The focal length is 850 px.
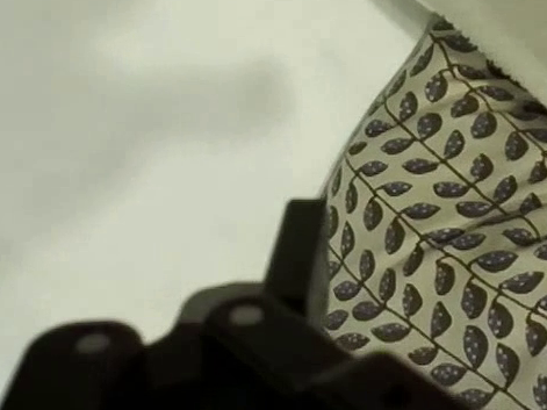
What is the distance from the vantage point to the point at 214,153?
534 mm

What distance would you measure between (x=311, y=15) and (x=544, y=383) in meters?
0.247

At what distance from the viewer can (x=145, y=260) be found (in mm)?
572

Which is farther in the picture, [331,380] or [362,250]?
[362,250]

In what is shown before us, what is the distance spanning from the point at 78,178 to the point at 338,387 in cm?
46.7

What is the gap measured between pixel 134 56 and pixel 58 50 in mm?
42

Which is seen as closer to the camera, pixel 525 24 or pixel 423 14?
pixel 525 24

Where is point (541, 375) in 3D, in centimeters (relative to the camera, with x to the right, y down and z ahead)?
(14.1, 9.0, 44.0)

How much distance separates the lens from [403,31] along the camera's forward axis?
51.2 cm

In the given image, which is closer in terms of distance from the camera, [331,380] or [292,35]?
[331,380]

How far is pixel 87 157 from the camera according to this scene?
1.759ft

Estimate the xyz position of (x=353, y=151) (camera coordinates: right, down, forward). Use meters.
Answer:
(0.049, -0.032, 0.512)

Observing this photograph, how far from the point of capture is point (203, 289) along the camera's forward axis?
583 mm

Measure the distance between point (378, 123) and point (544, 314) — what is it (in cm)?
14.9

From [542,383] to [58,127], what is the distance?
1.029 feet

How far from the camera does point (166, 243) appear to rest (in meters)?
0.566

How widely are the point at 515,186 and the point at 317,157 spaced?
13.3cm

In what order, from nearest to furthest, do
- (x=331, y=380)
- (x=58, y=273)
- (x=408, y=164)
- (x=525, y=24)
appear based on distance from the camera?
1. (x=331, y=380)
2. (x=525, y=24)
3. (x=408, y=164)
4. (x=58, y=273)

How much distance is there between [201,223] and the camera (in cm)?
56.0

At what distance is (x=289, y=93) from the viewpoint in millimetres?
521

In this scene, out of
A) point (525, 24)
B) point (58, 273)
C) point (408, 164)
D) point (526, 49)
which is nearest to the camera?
point (525, 24)

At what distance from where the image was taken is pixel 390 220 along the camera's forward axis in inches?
19.11

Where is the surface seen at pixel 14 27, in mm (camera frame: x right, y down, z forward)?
(-143, -101, 497)
